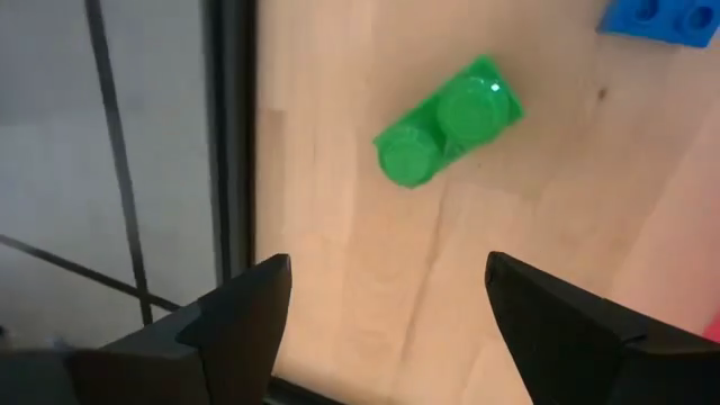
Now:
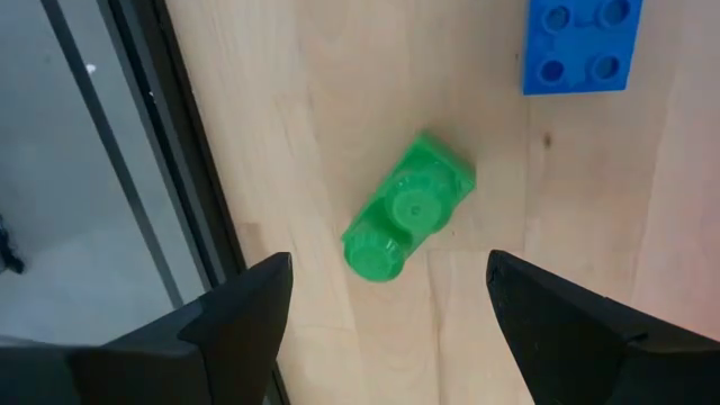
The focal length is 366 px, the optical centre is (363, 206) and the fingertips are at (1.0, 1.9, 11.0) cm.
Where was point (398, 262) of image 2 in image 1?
[431, 169]
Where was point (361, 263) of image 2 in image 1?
[395, 161]
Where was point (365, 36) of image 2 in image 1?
out of view
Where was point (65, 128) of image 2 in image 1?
out of view
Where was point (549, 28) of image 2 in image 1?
out of view
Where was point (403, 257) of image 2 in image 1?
[440, 163]
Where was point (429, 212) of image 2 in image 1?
[483, 120]
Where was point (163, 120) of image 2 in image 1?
out of view
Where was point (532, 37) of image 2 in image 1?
out of view
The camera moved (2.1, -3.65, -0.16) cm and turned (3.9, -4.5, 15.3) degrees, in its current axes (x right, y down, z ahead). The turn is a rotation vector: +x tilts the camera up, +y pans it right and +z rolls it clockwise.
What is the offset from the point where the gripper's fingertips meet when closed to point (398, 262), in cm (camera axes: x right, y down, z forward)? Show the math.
In image 1: (431, 169)
Lens distortion: small
Without the rotation = (431, 169) rotated by (-3.9, 4.5, -15.3) degrees = (451, 173)
Shift in y = 173 - 262 = -89 px
Pixels from centre = 173 - 206 = -33 px
Depth = (focal length × move down - pixels from centre × move ahead) / shift = (366 × (-3.65) - (-33) × (-0.16)) / (-89) = (-1335.9 - 5.28) / (-89) = -1341.18 / (-89) = 15.1 cm
Right of the camera = (x - centre x) × depth / focal length = (398 - 363) × 15.1 / 366 = 1.4 cm
Down from the camera = (y - centre y) × depth / focal length = (262 - 206) × 15.1 / 366 = 2.3 cm
Offset = (right, down, depth) - fingertips = (1.4, 2.3, 15.1) - (1.0, 1.9, 11.0) = (0.4, 0.4, 4.1) cm
Between the fingers? no
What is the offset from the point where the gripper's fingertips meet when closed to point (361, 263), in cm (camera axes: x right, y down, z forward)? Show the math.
In image 1: (395, 161)
Lens distortion: small
Without the rotation = (395, 161) rotated by (-3.9, 4.5, -15.3) degrees = (414, 175)
Shift in y = 175 - 263 = -88 px
Pixels from centre = 175 - 206 = -31 px
Depth = (focal length × move down - pixels from centre × move ahead) / shift = (366 × (-3.65) - (-31) × (-0.16)) / (-88) = (-1335.9 - 4.96) / (-88) = -1340.86 / (-88) = 15.2 cm
Right of the camera = (x - centre x) × depth / focal length = (361 - 363) × 15.2 / 366 = -0.1 cm
Down from the camera = (y - centre y) × depth / focal length = (263 - 206) × 15.2 / 366 = 2.4 cm
Offset = (right, down, depth) - fingertips = (-0.1, 2.4, 15.2) - (1.0, 1.9, 11.0) = (-1.1, 0.5, 4.2) cm
Between the fingers? no
